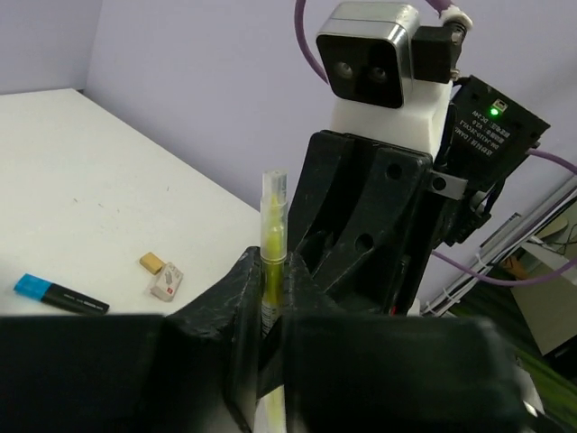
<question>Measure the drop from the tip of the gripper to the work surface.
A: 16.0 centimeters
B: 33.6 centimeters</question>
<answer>B</answer>
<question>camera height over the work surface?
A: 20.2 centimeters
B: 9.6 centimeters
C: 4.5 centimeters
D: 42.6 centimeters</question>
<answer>D</answer>
